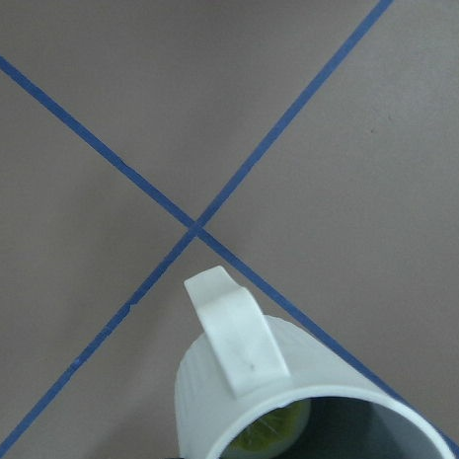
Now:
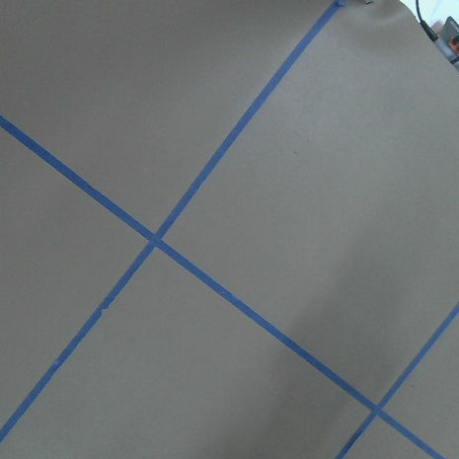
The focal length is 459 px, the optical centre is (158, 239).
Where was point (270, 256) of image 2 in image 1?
[335, 255]
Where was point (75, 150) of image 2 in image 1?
[109, 121]
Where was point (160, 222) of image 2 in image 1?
[203, 208]
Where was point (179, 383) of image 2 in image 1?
hidden
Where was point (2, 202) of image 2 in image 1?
[26, 177]
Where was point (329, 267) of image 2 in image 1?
[409, 274]
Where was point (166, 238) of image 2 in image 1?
[208, 226]
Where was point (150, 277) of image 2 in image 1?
[188, 272]
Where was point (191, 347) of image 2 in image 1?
hidden
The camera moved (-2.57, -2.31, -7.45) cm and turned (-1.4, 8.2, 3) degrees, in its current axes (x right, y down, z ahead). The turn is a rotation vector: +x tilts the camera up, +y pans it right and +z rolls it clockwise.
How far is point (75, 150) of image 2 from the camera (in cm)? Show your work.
Same point in image 1: (109, 121)
Lens distortion: small
Without the rotation = (109, 121) rotated by (1.4, -8.2, -3) degrees = (34, 110)
Parallax in x = 34 - 75 = -41 px
Pixels from centre = 34 - 158 = -124 px
Depth = (focal length * move right - pixels from centre * move ahead) / parallax = (459 * (-2.57) - (-124) * (-7.45)) / (-41) = (-1179.63 - 923.8) / (-41) = -2103.43 / (-41) = 51.3 cm
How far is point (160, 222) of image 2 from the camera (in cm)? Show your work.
Same point in image 1: (203, 208)
Lens distortion: small
Without the rotation = (203, 208) rotated by (1.4, -8.2, -3) degrees = (135, 196)
Parallax in y = 196 - 222 = -26 px
Pixels from centre = 196 - 239 = -43 px
Depth = (focal length * move down - pixels from centre * move ahead) / parallax = (459 * (-2.31) - (-43) * (-7.45)) / (-26) = (-1060.29 - 320.35) / (-26) = -1380.64 / (-26) = 53.1 cm
